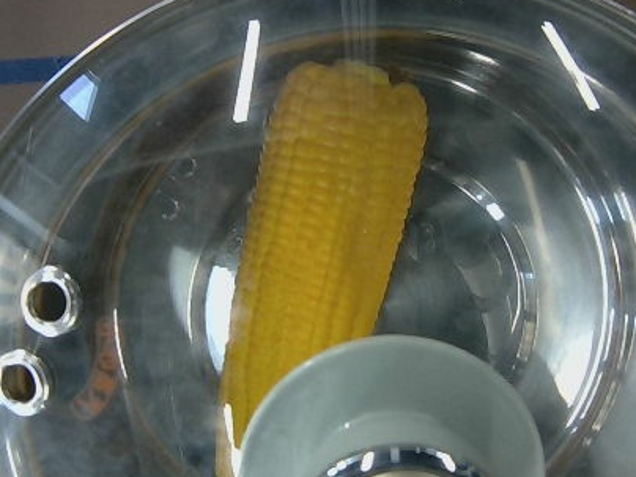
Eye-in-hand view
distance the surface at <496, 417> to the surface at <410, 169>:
0.095 meters.
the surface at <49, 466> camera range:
0.218 meters.
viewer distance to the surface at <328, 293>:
0.229 meters.
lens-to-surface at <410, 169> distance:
0.228 meters.
